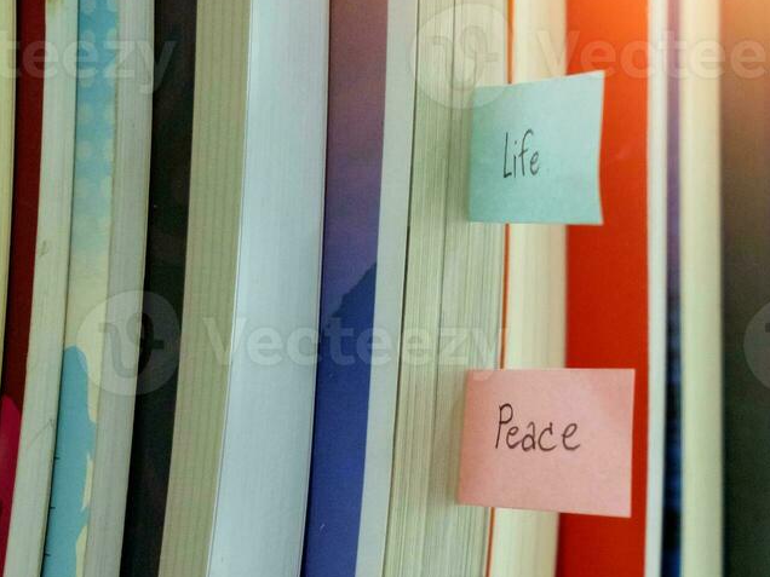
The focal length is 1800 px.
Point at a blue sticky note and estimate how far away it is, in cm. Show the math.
Pixel: (538, 151)
Opposite edges: (509, 221), (576, 74)
Span in the image = √((576 - 509)² + (221 - 74)²) = 162 px
Physical span ≈ 3.9 cm
Distance = focal length × physical span / span in the image = 1800 × 3.9 / 162 = 43.3 cm
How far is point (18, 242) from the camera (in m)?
0.48
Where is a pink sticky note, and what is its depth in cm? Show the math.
Pixel: (549, 440)
Opposite edges: (461, 439), (631, 443)
Span in the image = √((631 - 461)² + (443 - 439)²) = 170 px
Physical span ≈ 4.1 cm
Distance = focal length × physical span / span in the image = 1800 × 4.1 / 170 = 43.4 cm
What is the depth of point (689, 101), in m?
0.43
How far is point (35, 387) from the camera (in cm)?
46.1
